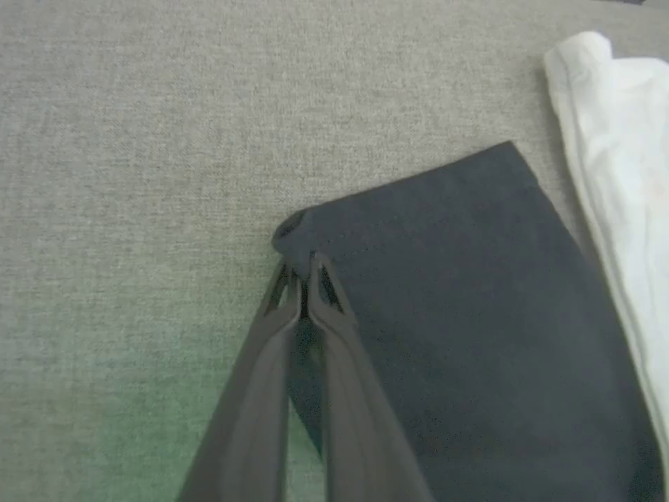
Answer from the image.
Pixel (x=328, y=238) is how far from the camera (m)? 0.127 m
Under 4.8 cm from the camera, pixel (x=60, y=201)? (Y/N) N
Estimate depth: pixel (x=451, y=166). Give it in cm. 14.0 cm
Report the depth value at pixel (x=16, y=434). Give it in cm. 10.4 cm
